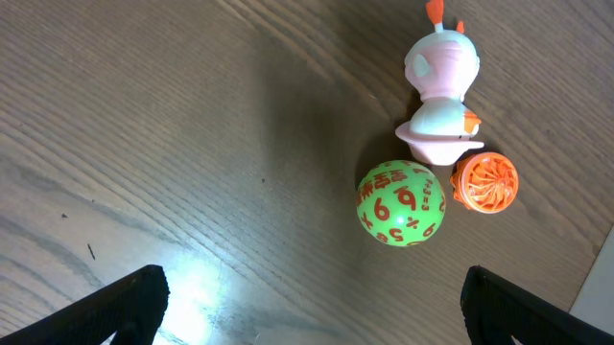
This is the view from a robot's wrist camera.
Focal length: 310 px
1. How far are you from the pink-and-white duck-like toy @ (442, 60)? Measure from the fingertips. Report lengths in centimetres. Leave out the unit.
20.9
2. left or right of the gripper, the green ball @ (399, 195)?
right
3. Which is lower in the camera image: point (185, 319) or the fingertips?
point (185, 319)
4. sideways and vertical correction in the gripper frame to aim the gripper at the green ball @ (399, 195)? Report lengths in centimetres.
right 6.2, down 3.5
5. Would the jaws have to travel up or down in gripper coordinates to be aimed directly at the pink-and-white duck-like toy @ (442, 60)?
up
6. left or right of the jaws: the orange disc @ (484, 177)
right
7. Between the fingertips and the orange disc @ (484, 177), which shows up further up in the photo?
the orange disc @ (484, 177)
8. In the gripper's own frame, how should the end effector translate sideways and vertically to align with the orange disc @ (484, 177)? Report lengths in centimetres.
right 14.8, down 4.6
